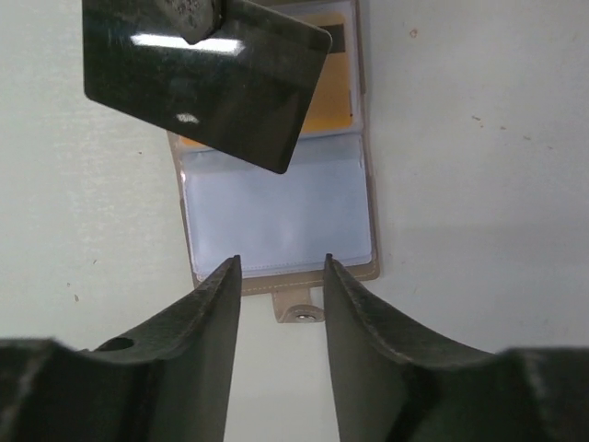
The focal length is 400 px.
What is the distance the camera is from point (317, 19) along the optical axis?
18.9cm

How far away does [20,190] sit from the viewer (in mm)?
210

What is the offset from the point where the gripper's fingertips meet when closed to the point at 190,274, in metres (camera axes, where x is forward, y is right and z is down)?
(0.074, -0.054, 0.014)

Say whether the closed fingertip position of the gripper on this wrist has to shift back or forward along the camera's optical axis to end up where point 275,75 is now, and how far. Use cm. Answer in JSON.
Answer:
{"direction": "back", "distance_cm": 2.0}

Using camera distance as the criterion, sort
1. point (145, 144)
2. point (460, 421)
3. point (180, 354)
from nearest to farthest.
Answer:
point (460, 421), point (180, 354), point (145, 144)

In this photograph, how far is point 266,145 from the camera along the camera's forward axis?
14.0 centimetres

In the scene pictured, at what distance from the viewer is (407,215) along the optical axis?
225 mm

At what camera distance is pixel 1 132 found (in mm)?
204

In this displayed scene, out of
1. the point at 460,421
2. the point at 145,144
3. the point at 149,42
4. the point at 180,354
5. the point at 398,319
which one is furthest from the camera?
the point at 145,144

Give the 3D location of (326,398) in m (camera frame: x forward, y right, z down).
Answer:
(0.242, 0.019, 0.108)

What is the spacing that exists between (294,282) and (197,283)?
54 mm

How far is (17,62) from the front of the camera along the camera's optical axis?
0.651ft

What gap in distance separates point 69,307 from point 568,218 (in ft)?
0.957

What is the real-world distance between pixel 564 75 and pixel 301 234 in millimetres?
167

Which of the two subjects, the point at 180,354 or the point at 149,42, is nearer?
the point at 180,354

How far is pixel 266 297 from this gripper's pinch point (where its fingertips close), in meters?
0.085

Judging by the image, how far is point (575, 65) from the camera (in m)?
0.216

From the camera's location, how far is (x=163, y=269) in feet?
0.728

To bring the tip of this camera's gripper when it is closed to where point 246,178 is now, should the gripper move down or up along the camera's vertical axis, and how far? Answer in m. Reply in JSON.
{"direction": "up", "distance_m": 0.039}

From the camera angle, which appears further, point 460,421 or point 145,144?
point 145,144

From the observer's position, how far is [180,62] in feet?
0.427

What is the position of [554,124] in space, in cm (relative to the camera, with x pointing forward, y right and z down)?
(22.1, 14.4, -5.3)

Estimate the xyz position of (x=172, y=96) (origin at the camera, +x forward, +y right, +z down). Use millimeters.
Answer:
(136, -42, -43)

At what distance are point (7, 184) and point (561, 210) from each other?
0.310 m

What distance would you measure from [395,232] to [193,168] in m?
0.116

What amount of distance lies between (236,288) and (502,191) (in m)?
0.172

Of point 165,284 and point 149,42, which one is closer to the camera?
point 149,42
